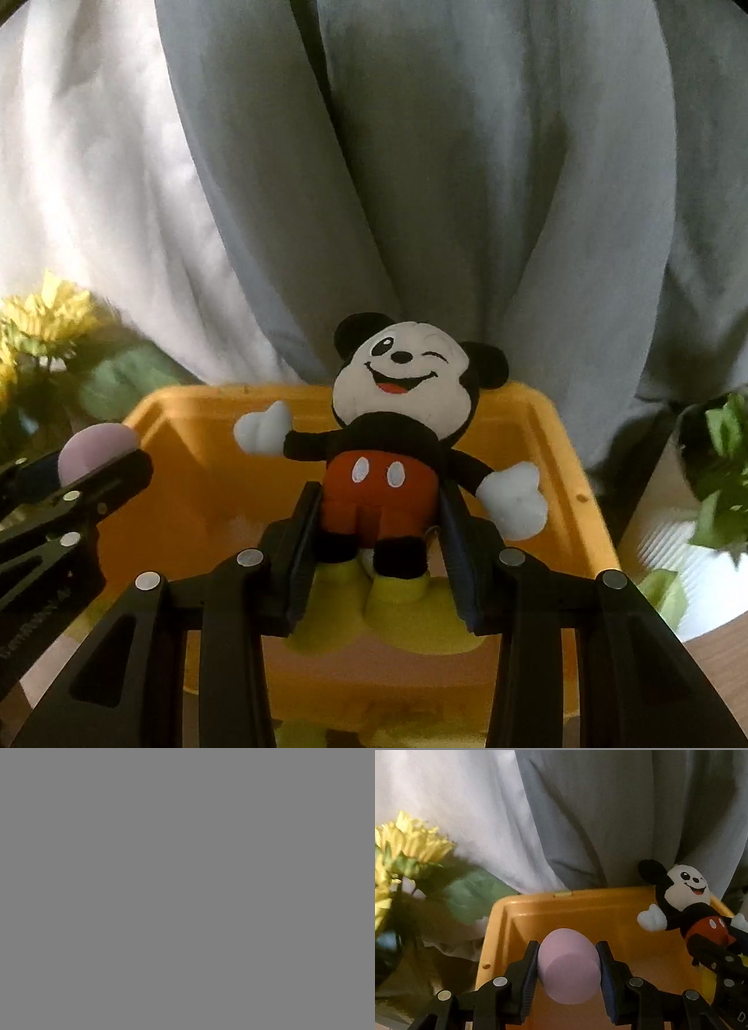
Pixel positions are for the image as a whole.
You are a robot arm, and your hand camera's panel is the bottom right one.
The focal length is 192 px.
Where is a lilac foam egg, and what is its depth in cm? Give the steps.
Pixel: (568, 966)
Opposite edges: (537, 969), (599, 963)
Size in the image = sqrt((599 - 537)**2 + (969 - 963)**2) = 62 px
Actual size ~ 3.2 cm
Depth = focal length * actual size / size in the image = 192 * 3.2 / 62 = 9.9 cm
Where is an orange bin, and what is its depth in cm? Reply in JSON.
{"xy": [601, 910], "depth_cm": 22.2}
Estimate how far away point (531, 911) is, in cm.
21.1
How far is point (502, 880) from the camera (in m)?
0.221
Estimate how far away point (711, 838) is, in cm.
18.8
